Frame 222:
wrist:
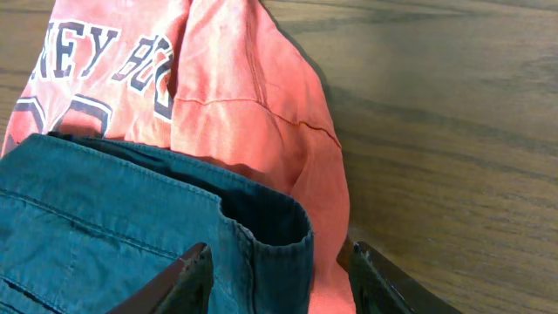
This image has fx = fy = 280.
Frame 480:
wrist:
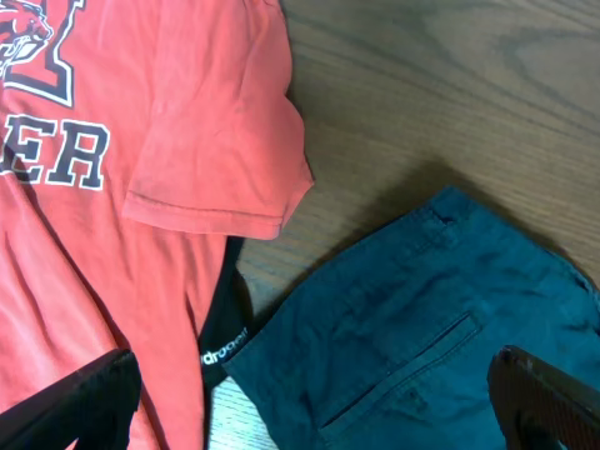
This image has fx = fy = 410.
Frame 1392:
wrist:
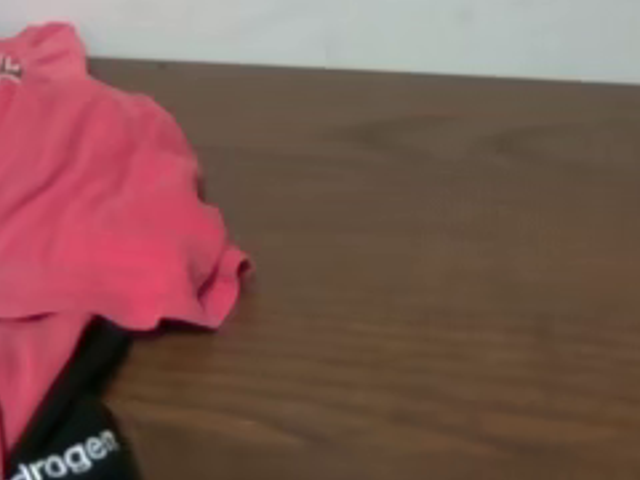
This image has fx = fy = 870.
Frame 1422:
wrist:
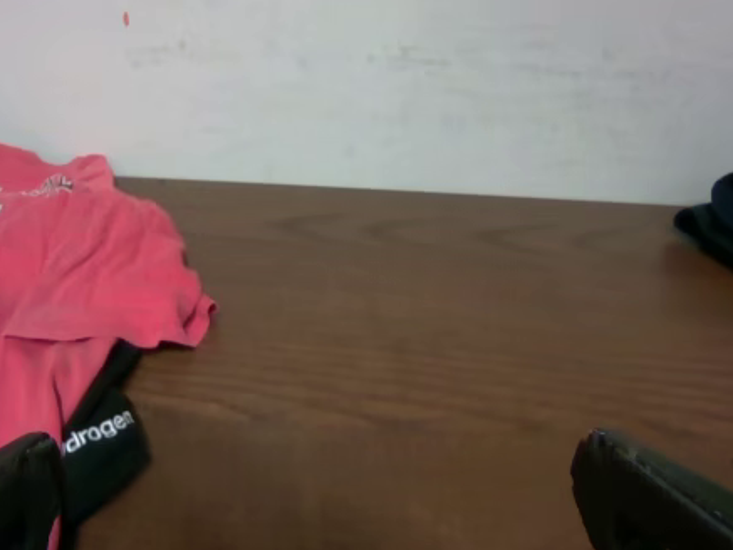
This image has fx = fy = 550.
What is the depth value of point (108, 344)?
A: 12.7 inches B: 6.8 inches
A
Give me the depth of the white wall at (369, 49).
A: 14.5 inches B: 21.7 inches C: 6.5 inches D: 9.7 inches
B
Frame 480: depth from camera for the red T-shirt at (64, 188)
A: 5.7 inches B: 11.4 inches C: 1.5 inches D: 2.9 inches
B
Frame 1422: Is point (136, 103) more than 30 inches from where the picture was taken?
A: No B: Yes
A
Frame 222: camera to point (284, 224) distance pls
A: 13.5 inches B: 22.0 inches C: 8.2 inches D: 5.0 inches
D
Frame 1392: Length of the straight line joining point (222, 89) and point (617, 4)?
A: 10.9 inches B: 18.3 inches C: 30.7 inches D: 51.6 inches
A
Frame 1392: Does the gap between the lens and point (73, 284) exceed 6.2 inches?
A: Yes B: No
A
